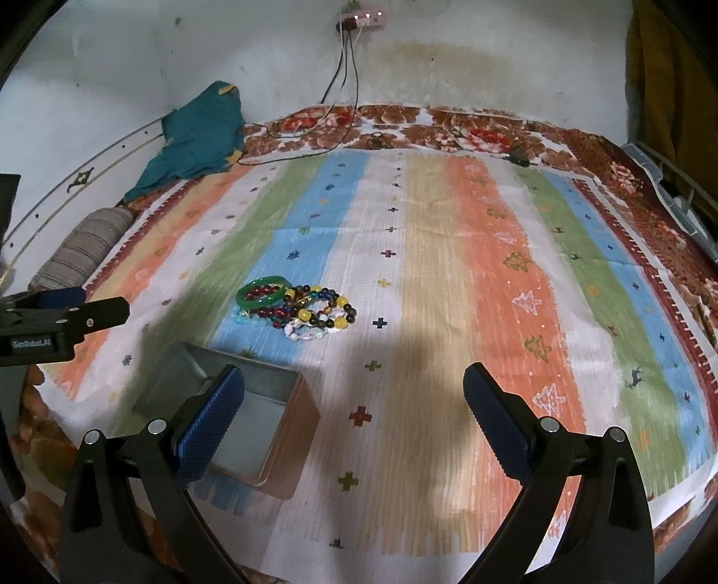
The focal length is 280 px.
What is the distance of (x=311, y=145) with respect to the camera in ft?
2.54

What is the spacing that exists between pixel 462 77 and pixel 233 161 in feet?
2.83

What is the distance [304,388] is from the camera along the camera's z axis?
0.19 meters

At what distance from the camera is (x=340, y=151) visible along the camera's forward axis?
0.72 meters

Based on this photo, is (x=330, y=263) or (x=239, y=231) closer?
(x=330, y=263)

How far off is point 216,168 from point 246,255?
1.803ft

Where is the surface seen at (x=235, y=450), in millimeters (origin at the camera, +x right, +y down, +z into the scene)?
(-113, 144, 206)

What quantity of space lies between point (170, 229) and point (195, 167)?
15.02 inches

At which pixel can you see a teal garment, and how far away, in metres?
[202,134], 0.765 metres

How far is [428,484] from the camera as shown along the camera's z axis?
174mm

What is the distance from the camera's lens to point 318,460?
197mm

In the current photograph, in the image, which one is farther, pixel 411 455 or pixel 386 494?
pixel 411 455

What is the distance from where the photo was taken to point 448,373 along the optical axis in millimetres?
250

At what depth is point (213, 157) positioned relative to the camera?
759mm

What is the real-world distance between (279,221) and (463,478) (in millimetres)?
471

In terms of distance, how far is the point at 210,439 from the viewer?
0.07 m

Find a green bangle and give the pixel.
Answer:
(264, 292)

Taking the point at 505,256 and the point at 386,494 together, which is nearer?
the point at 386,494

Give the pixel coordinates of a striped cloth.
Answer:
(430, 279)

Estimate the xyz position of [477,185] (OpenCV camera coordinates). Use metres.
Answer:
(0.256, -0.234, 0.525)
